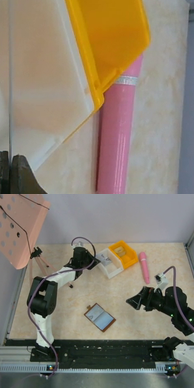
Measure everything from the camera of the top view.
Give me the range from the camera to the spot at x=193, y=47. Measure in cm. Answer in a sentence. Seen from the camera, the spot at x=193, y=47 lies at a depth of 77.4cm.
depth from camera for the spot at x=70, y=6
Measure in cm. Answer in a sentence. The spot at x=70, y=6 has a depth from the camera of 24.0cm.
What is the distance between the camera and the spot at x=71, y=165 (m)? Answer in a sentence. The depth of the spot at x=71, y=165 is 0.393m.
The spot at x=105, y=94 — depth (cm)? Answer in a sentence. In this image, the depth of the spot at x=105, y=94 is roughly 43.2cm.
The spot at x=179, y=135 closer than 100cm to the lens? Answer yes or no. yes
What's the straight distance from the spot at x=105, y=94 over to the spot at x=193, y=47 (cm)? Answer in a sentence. The spot at x=105, y=94 and the spot at x=193, y=47 sit about 39.4cm from each other.
